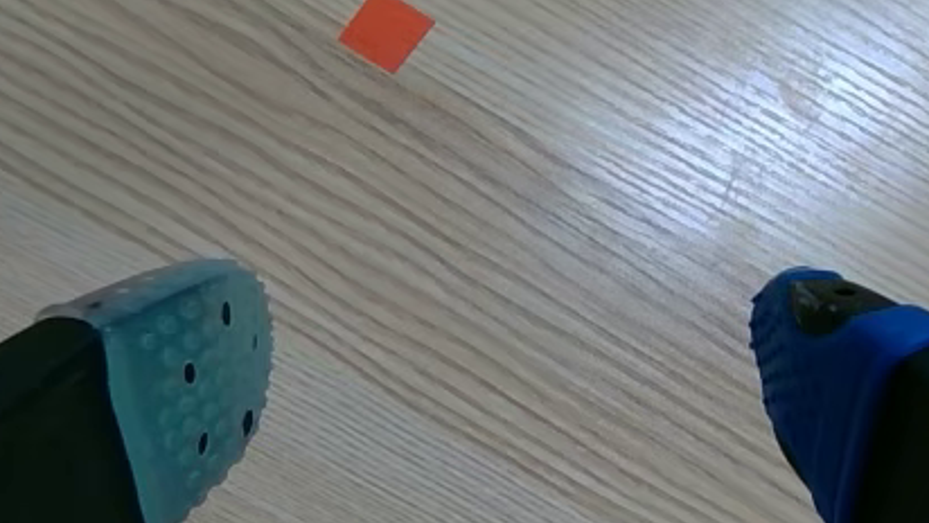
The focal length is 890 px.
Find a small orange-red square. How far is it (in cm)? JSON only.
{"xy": [386, 30], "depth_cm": 25.4}
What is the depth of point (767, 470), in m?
0.25
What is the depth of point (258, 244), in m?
0.24
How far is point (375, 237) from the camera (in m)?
0.24
